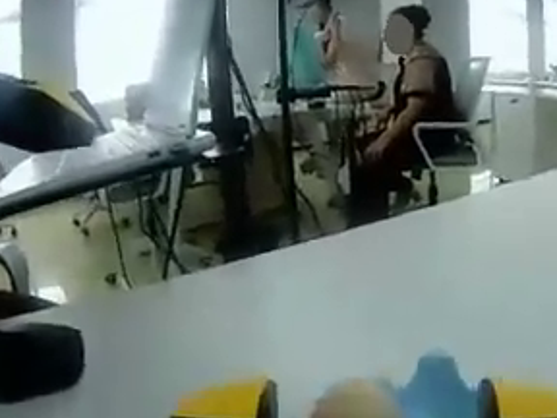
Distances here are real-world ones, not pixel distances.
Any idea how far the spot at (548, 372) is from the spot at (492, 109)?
10.3 feet
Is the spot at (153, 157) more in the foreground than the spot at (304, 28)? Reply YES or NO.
YES
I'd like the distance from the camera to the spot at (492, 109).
9.2 feet
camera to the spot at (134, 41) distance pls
12.5 feet
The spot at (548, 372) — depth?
0.6 feet
